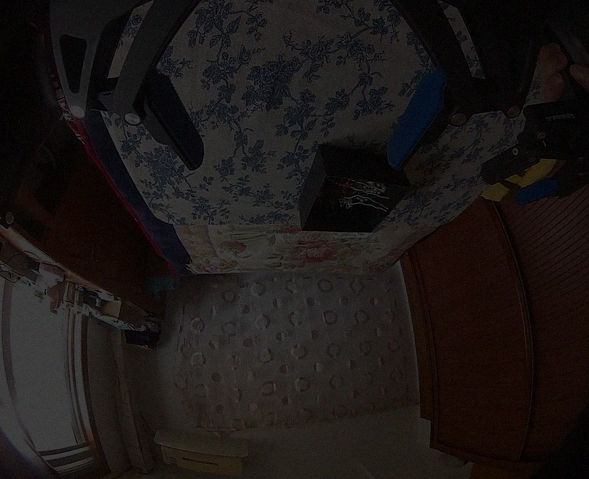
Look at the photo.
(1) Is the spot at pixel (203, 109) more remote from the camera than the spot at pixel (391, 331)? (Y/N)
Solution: N.
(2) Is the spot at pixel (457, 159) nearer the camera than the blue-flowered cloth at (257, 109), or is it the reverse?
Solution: blue-flowered cloth at (257, 109)
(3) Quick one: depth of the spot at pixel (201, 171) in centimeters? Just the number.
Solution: 29.8
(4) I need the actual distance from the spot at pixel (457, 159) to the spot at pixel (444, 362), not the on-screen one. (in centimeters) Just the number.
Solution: 123.9
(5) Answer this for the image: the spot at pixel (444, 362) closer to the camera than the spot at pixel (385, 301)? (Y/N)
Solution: Y.
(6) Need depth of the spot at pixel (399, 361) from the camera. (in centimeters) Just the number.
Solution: 185.2
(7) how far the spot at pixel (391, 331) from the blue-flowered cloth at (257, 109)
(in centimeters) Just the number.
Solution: 236.6
